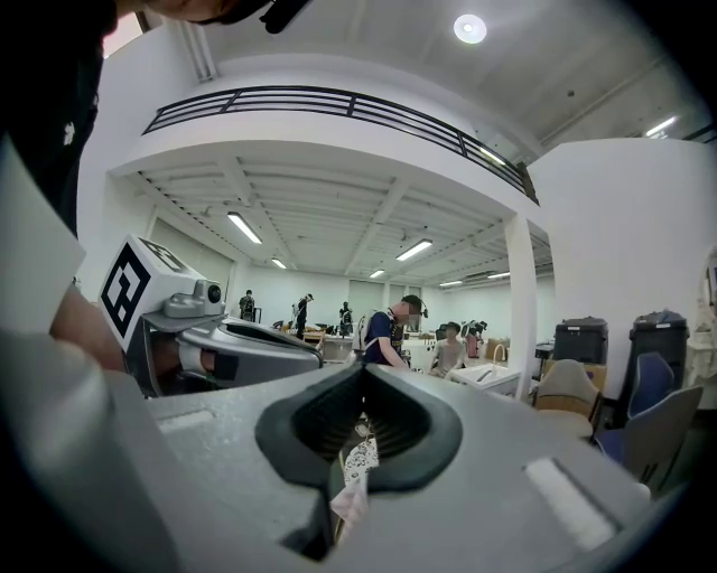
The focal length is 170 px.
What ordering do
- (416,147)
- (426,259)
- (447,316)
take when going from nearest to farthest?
(416,147)
(426,259)
(447,316)

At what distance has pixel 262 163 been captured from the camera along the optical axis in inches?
58.31

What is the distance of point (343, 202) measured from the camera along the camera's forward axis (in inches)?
87.84

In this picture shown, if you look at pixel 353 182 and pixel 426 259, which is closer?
pixel 353 182

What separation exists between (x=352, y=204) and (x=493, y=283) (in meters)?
5.09

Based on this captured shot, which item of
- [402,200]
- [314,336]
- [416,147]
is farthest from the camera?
[314,336]

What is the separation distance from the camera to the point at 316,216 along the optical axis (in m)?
2.66

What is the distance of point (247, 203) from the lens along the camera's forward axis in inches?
75.15

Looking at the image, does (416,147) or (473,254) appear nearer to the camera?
(416,147)

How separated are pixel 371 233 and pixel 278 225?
183.0 centimetres

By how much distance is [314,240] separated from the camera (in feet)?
11.92

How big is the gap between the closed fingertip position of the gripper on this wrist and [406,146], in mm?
1780

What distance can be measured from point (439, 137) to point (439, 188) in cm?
95.8

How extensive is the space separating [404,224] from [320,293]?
3.80 metres

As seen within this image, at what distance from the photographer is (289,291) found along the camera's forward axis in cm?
543.4

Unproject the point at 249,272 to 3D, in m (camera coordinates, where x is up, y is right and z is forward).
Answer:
(0.305, -3.977, 5.179)

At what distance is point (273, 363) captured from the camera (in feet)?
0.34

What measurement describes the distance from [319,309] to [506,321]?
5977 millimetres

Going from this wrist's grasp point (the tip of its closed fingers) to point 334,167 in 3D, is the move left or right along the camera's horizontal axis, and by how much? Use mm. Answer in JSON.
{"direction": "left", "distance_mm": 312}

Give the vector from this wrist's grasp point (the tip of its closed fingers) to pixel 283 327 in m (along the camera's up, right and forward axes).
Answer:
(-1.495, -2.674, 5.122)

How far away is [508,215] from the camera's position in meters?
1.65

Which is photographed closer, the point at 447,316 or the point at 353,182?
the point at 353,182

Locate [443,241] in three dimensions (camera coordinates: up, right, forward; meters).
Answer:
(0.815, 1.602, 3.184)

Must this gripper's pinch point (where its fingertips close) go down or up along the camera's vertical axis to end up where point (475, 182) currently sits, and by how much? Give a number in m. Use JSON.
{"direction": "up", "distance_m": 1.074}

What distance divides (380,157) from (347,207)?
3.959 feet

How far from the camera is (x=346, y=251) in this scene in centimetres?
424.4

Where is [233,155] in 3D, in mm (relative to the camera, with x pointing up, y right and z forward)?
(1184, -1220, 1115)
